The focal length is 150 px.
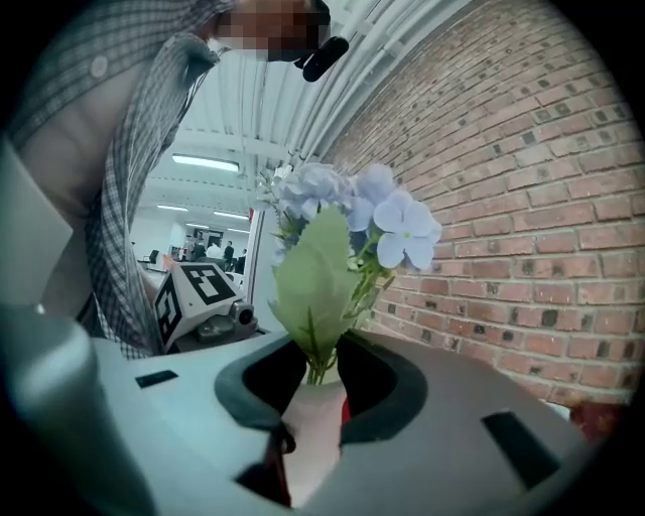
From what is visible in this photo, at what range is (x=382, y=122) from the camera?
75.0 cm

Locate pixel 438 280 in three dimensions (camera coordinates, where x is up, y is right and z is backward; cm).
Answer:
(-8.3, 38.6, -43.0)

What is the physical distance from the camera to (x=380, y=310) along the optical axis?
25.71 inches

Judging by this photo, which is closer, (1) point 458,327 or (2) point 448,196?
(1) point 458,327

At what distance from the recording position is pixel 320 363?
0.313 feet

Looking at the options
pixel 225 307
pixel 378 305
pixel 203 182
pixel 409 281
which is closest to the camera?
pixel 225 307

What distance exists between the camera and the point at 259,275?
0.784 metres

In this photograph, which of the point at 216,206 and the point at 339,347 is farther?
the point at 216,206

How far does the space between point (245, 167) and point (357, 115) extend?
7.849ft

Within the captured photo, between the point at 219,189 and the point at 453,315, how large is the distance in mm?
4466

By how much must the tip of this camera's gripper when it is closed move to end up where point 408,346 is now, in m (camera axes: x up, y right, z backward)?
(0.003, 0.055, 0.036)

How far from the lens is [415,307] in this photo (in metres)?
0.494

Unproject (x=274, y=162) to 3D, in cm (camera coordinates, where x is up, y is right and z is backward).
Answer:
(169.9, -86.6, -247.3)

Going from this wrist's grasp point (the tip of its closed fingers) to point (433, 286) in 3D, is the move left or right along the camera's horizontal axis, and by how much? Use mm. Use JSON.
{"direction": "right", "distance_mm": 385}

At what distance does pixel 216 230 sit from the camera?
10.712 ft

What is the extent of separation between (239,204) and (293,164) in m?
2.055

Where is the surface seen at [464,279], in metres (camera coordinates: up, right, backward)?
(-0.071, 0.420, -0.353)

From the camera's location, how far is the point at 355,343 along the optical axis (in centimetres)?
7.9

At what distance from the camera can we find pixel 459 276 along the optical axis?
36.9cm

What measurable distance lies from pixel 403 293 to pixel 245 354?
621mm

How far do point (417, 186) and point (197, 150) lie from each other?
130.65 inches

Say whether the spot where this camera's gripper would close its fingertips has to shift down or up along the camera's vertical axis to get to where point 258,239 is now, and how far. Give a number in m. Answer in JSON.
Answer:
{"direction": "up", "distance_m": 0.142}

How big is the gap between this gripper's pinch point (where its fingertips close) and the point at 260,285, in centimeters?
75.8

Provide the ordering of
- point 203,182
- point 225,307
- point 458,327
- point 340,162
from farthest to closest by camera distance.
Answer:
point 203,182, point 340,162, point 458,327, point 225,307

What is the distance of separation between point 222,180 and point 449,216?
4.160m

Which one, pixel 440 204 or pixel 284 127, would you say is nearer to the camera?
pixel 440 204

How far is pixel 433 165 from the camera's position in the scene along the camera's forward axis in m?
0.463
